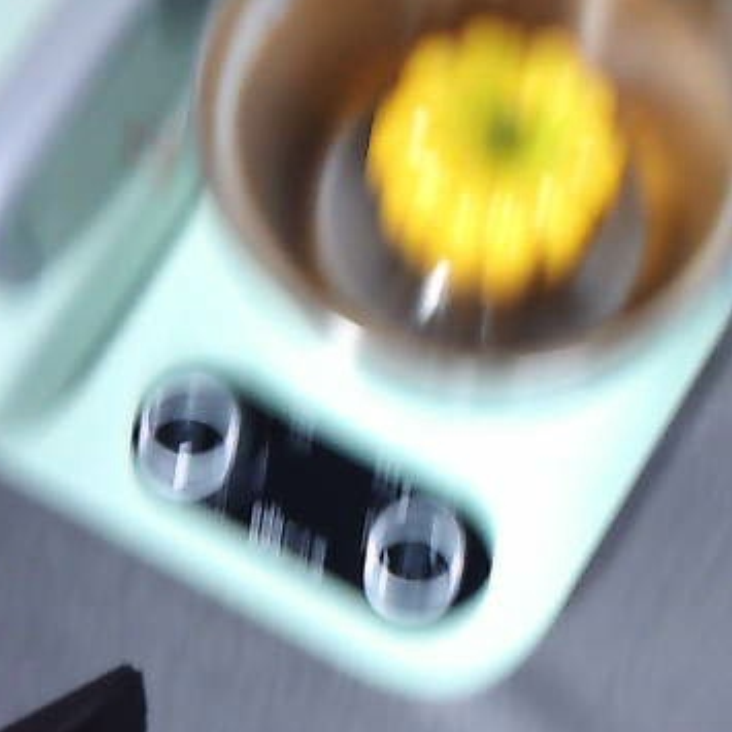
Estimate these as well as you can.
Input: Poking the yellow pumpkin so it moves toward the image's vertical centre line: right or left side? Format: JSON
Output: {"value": "right"}
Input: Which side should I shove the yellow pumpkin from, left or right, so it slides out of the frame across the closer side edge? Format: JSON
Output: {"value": "left"}
